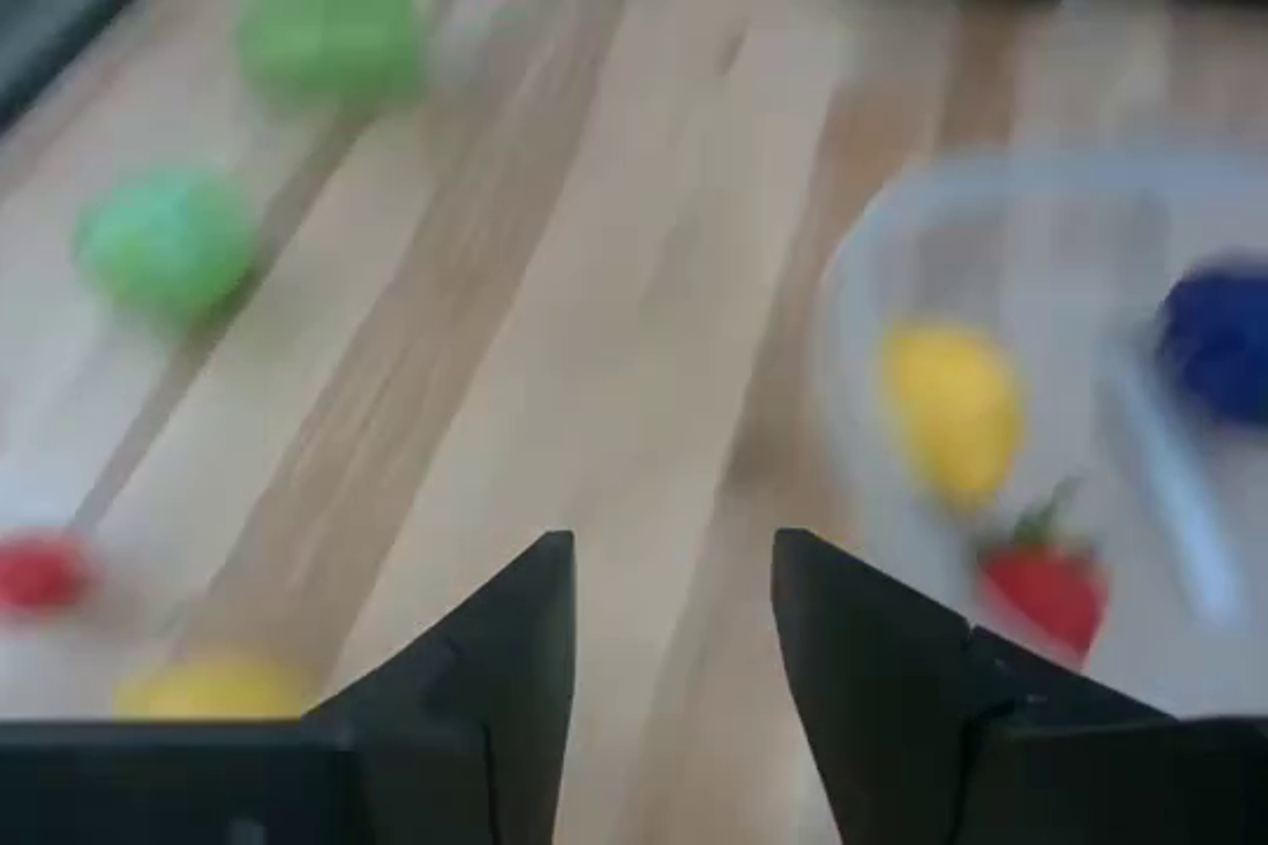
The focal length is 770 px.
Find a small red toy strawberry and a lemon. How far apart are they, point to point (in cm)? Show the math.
Small red toy strawberry: pixel (29, 578), depth ≈ 20.5 cm
Lemon: pixel (954, 388), depth ≈ 19.9 cm
Offset across the image ≈ 25.2 cm
Depth offset = 20.5 − 19.9 = 0.6 cm
Total distance = √(offset across the image² + depth offset²) = √(25.2² + 0.6²) = 25.2 cm
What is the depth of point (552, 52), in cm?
33.6
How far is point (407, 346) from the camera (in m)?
0.263
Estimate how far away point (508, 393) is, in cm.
25.4
